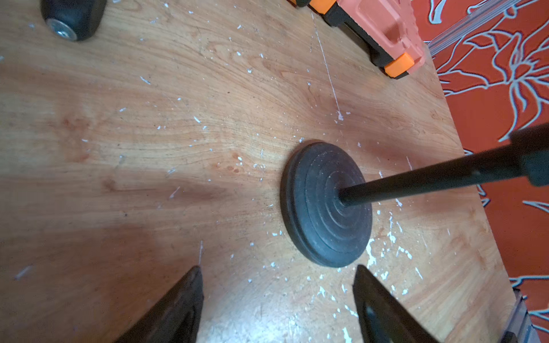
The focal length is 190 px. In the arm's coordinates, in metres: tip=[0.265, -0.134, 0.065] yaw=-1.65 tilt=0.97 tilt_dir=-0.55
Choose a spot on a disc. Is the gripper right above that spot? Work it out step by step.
Disc: at (328, 229)
Going straight down, the gripper lands at: (238, 266)
Error right in the image ≈ 0.072 m
Error up in the image ≈ 0.024 m
Image right, in the arm's axes = (cos(yaw), sin(yaw)) = (cos(-1.65), sin(-1.65)) = (-0.079, -0.997)
Image up, in the arm's axes = (-sin(yaw), cos(yaw)) = (0.997, -0.079)
Move = error right × image right + error up × image up = 0.072 × (-0.079, -0.997) + 0.024 × (0.997, -0.079) = (0.018, -0.074) m
Goal = tip + move = (0.265, -0.134) + (0.018, -0.074) = (0.283, -0.208) m
Distance to move = √(0.018² + (-0.074)²) = 0.076 m
Lined up (within 0.02 m)? 0.076 ≥ 0.02, so no
